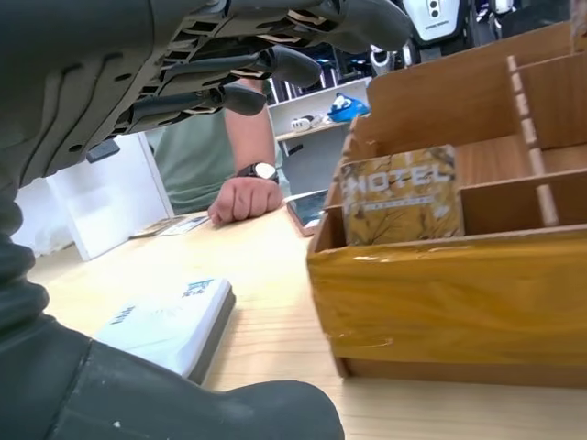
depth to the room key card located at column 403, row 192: 18 cm
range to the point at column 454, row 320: 15 cm
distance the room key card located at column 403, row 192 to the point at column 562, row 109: 12 cm
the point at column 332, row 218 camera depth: 19 cm
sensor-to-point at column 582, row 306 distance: 13 cm
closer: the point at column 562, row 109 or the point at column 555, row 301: The point at column 555, row 301
